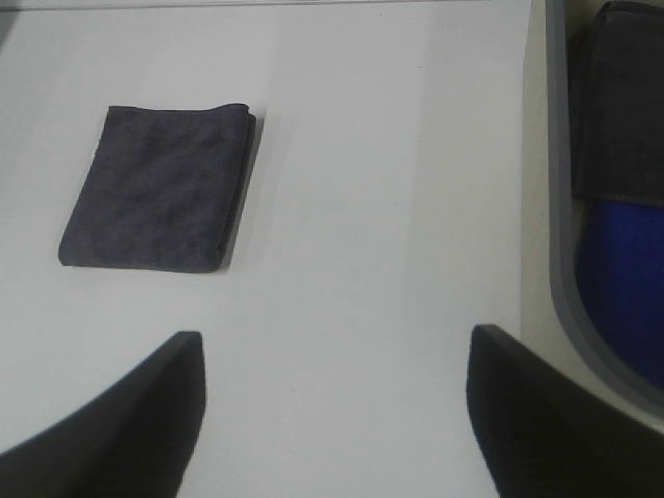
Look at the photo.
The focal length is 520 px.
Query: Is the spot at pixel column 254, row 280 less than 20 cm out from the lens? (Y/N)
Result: N.
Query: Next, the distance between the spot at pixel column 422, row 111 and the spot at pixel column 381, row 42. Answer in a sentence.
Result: My estimate is 9.3 cm.
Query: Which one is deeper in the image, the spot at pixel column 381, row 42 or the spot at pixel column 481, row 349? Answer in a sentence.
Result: The spot at pixel column 381, row 42 is farther.
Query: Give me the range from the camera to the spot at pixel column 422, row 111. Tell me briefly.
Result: 47.0 cm or so.
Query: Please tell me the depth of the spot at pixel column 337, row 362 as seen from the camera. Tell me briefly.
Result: Estimated at 39.5 cm.
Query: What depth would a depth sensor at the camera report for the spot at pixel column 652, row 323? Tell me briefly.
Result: Roughly 35.6 cm from the viewpoint.
